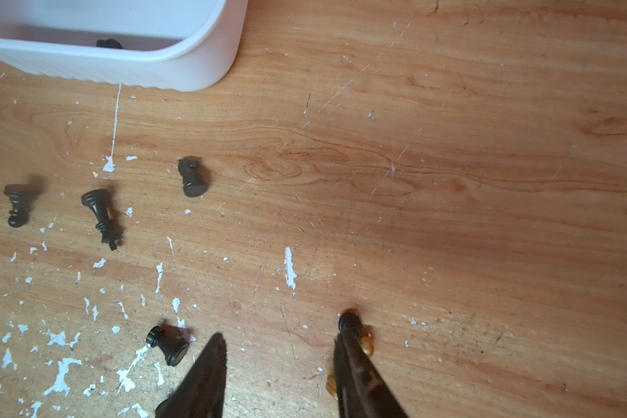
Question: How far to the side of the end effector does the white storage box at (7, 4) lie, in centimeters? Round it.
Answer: left by 26 cm

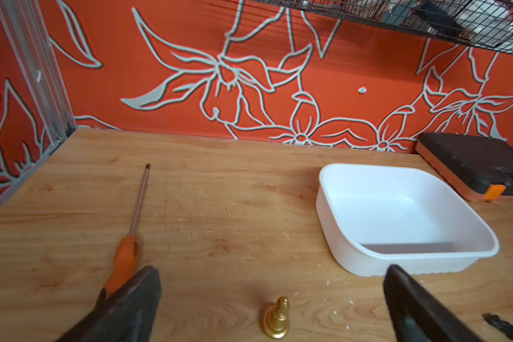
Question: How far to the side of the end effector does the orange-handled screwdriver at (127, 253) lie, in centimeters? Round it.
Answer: left by 16 cm

